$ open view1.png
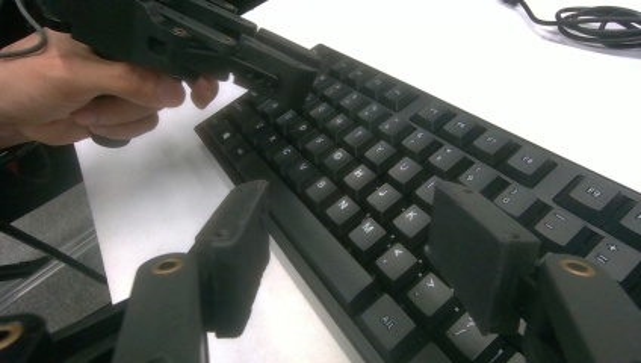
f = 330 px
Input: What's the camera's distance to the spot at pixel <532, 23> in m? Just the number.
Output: 0.251
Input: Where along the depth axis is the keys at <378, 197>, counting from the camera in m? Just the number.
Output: 0.160
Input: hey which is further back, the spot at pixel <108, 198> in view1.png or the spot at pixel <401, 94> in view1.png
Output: spot at pixel <108, 198> in view1.png
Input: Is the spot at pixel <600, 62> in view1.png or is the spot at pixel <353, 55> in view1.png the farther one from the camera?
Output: spot at pixel <353, 55> in view1.png
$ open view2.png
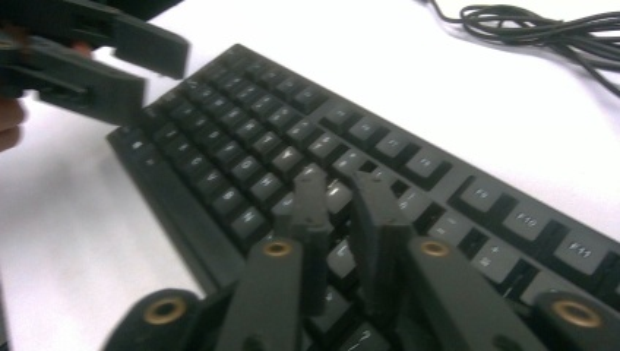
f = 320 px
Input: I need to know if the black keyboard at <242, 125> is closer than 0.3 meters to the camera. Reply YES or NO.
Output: YES
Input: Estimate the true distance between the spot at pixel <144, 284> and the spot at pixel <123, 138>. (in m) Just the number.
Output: 0.109
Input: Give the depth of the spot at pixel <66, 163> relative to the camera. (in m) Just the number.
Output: 0.247
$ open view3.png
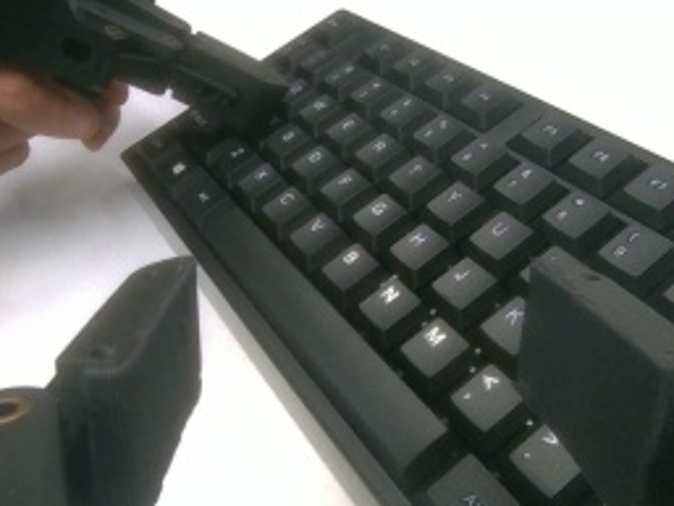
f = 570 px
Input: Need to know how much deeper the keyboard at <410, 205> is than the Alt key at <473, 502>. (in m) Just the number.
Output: 0.059
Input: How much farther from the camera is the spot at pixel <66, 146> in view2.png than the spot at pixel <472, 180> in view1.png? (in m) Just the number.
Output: 0.108
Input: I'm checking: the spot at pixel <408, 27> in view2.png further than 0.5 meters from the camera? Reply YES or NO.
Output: NO
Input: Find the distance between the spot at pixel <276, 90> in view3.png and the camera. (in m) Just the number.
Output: 0.219
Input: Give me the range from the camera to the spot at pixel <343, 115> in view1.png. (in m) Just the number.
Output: 0.204
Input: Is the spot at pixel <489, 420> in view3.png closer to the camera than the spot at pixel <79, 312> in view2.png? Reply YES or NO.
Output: YES
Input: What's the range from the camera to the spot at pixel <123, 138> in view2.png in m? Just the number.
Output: 0.222
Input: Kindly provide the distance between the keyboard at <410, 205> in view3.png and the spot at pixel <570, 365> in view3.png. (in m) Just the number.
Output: 0.104
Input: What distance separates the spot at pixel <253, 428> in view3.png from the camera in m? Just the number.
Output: 0.167
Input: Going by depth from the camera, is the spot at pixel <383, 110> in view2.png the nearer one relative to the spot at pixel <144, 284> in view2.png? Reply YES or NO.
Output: NO
